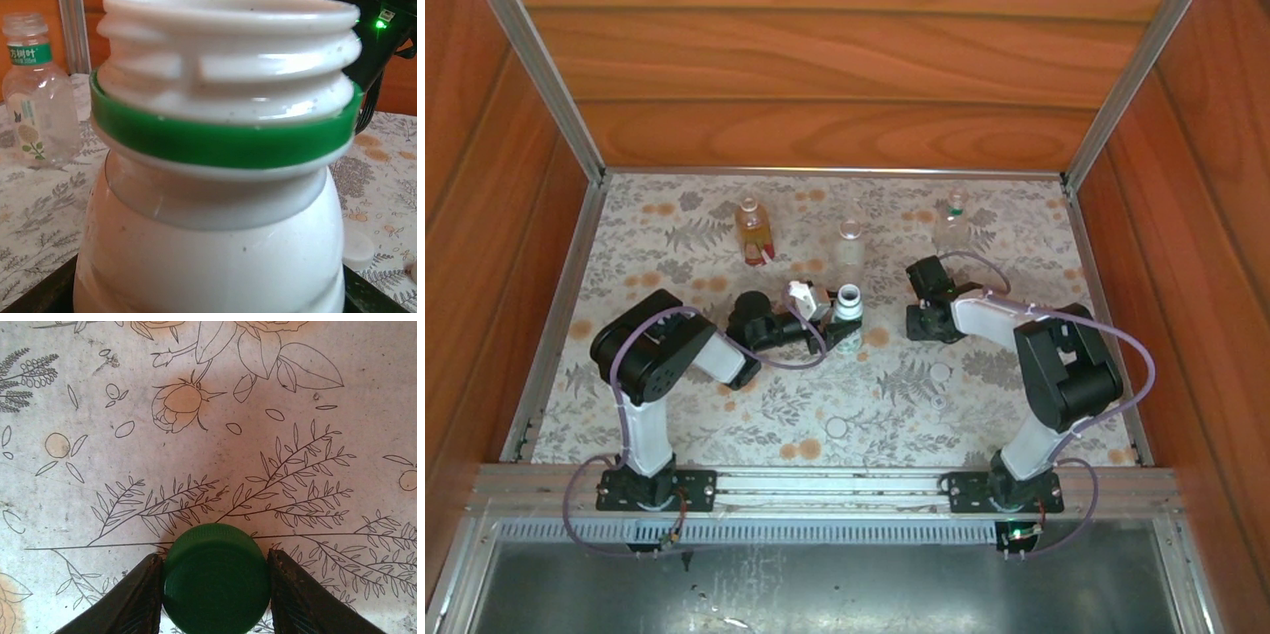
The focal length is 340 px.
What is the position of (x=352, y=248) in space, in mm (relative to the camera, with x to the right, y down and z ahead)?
(113, 72, 273)

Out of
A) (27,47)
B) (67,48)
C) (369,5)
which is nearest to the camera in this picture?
(369,5)

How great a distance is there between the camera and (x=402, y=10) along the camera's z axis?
0.16m

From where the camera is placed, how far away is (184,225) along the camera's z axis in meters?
0.05

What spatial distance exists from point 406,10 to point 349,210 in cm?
21.4

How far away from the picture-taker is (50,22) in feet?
2.20

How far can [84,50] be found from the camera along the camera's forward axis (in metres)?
0.73

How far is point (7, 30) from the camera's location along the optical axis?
31.4 centimetres

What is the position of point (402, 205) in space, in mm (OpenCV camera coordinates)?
(190, 48, 340)

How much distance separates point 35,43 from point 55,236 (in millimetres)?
188

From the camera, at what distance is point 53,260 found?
0.26 meters

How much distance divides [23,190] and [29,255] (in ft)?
0.32

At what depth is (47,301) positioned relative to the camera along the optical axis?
0.202 feet

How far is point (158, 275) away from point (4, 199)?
33.9cm

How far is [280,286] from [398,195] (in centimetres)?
35.8

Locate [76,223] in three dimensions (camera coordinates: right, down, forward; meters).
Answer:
(-0.118, 0.059, 0.300)

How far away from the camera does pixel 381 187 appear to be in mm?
368

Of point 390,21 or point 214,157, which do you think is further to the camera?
point 390,21

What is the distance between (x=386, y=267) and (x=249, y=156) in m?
0.27

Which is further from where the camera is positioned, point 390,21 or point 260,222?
point 390,21

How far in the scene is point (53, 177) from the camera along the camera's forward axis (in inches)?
14.29

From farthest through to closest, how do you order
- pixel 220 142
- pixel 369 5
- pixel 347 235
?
1. pixel 347 235
2. pixel 369 5
3. pixel 220 142
